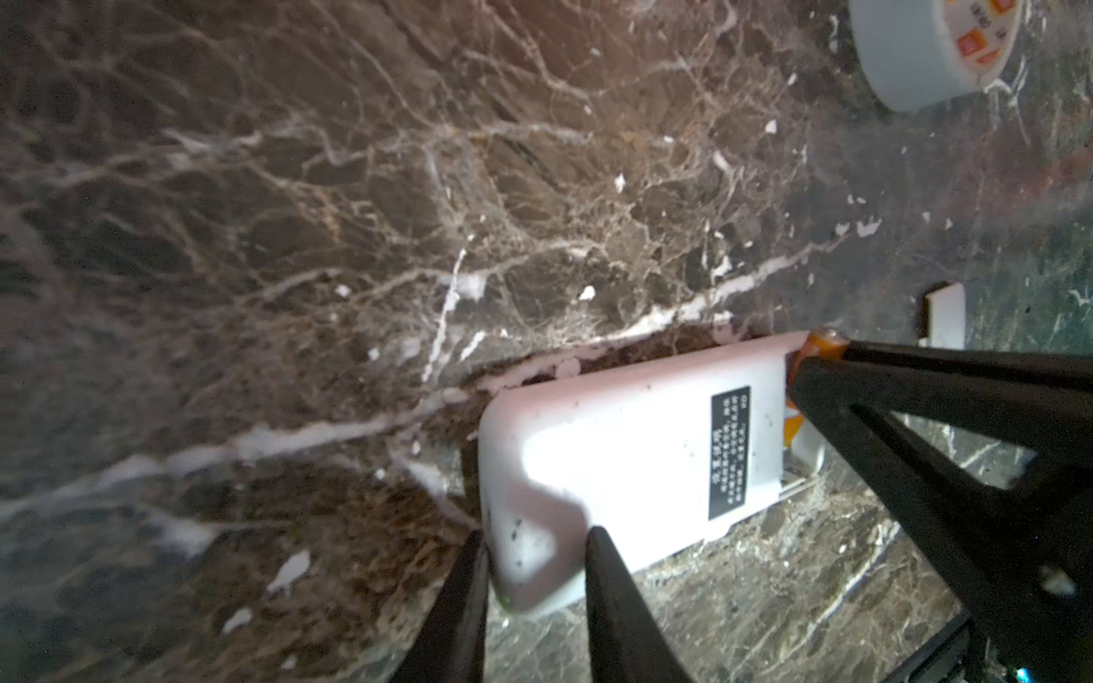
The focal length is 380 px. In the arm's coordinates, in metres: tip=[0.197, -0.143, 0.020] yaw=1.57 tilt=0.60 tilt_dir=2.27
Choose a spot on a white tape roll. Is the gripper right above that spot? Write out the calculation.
White tape roll: pixel (935, 48)
Going straight down, the gripper lands at: (531, 551)
Gap right in the image: about 0.160 m
Gap up in the image: about 0.142 m
Image right, in the arm's axes = (cos(yaw), sin(yaw)) = (cos(1.57), sin(1.57)) = (0.001, 1.000)
Image up, in the arm's axes = (-sin(yaw), cos(yaw)) = (-1.000, 0.001)
Move = gap right * image right + gap up * image up = 0.160 * (0.001, 1.000) + 0.142 * (-1.000, 0.001) = (-0.142, 0.160) m
Goal = tip + move = (0.197, -0.143) + (-0.142, 0.160) = (0.055, 0.017) m
Distance to move = sqrt((-0.142)^2 + 0.160^2) = 0.214 m
Lined up (within 0.02 m)? 0.214 >= 0.02, so no
